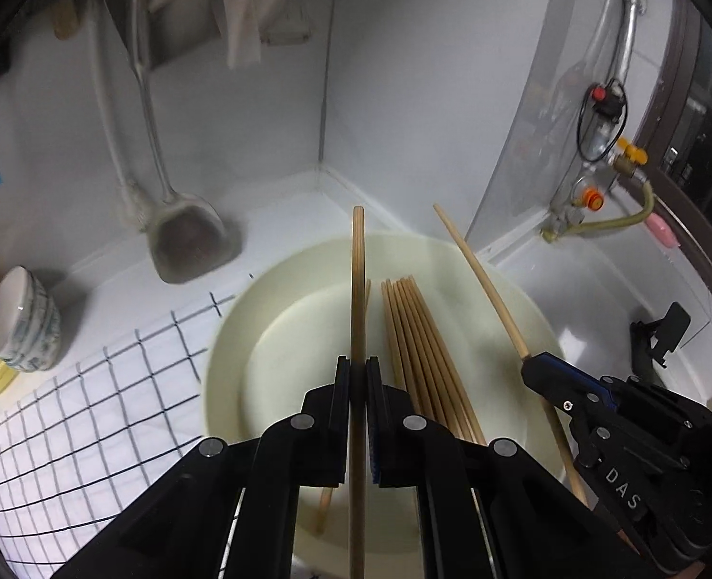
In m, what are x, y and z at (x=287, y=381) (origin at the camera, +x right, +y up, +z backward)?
(-0.057, -0.077, -0.231)

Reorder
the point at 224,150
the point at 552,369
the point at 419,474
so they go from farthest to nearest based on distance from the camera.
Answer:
the point at 224,150 > the point at 552,369 > the point at 419,474

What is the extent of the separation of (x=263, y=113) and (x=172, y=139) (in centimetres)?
12.0

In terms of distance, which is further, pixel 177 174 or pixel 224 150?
pixel 224 150

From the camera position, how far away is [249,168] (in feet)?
1.168

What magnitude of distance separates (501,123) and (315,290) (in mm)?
229

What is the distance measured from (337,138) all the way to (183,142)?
0.685 feet

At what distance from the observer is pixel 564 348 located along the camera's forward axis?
0.306m

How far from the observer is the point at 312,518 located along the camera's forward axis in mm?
164

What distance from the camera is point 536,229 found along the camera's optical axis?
0.420 meters

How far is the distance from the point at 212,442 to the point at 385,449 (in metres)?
0.046

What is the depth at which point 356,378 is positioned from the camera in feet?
0.391

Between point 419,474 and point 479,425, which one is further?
point 479,425

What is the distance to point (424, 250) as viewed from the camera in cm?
28.2

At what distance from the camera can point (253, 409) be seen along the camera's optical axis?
21.2cm

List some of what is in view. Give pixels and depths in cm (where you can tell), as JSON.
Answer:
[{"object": "white black-gridded cloth", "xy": [95, 402]}, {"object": "grey metal spatula", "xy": [190, 245], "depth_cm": 27.8}, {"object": "paler round chopstick", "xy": [482, 278]}, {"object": "single light wooden chopstick", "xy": [357, 283], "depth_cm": 14.9}, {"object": "wide cream-coloured plastic basin", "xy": [233, 355], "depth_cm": 21.1}]

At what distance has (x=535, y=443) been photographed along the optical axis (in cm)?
19.6

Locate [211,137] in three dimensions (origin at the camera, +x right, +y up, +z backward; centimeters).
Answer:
(-17.6, 18.4, -29.1)
